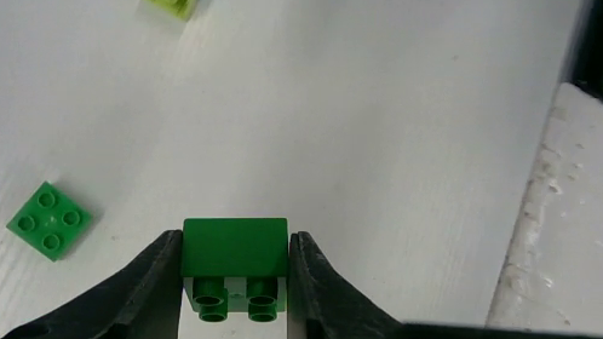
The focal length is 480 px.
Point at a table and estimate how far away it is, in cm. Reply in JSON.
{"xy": [408, 74], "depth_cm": 34.1}
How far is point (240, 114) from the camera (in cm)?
30.5
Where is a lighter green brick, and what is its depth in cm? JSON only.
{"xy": [49, 220], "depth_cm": 25.0}
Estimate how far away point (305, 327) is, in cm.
7.8
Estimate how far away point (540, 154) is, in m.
0.365
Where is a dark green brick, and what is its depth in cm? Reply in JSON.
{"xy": [235, 262], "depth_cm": 13.3}
